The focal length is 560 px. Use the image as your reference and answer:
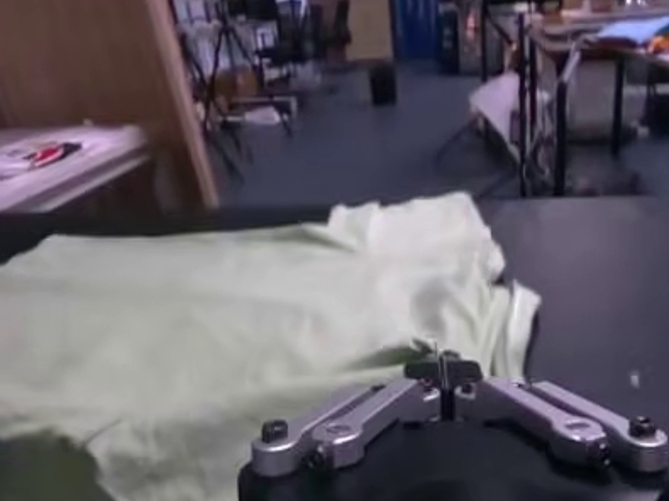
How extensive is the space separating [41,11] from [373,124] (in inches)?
126.74

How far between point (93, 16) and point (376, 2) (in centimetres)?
637.2

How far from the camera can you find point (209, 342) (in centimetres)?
39.8

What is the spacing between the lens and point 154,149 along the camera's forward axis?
1330mm

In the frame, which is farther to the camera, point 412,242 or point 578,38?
point 578,38

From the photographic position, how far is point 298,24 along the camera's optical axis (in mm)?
6476

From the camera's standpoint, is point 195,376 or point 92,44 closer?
point 195,376

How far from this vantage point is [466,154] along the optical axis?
347.2cm

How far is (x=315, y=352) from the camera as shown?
0.37 m

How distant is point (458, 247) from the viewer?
1.652 feet

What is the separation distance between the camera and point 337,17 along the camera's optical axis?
278.12 inches

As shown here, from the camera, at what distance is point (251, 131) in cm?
485.7

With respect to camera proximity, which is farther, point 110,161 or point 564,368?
point 110,161

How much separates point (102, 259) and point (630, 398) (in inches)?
19.93

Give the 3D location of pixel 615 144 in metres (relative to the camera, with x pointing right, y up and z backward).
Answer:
(1.661, 0.627, -3.089)

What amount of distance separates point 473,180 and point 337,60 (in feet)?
16.09

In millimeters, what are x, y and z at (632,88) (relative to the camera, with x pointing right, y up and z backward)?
(2041, 1111, -3549)

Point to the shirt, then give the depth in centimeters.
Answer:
(190, 347), 39.4 centimeters
